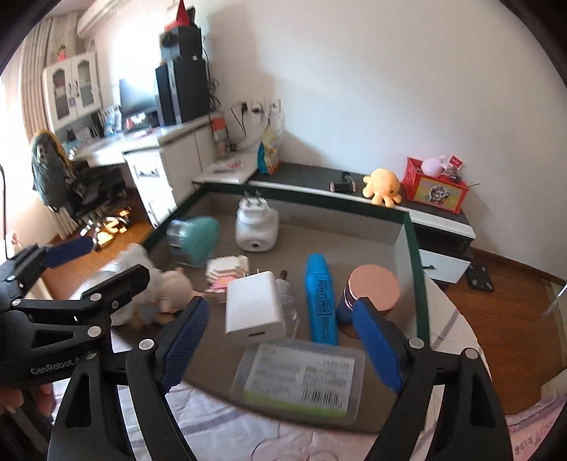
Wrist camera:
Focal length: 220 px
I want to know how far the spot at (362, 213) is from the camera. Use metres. 0.257
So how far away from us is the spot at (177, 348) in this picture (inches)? 2.8
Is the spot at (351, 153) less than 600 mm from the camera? No.
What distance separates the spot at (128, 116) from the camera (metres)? 1.135
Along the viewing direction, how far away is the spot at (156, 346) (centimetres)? 6.7
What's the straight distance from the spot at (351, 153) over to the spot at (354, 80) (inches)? 16.8
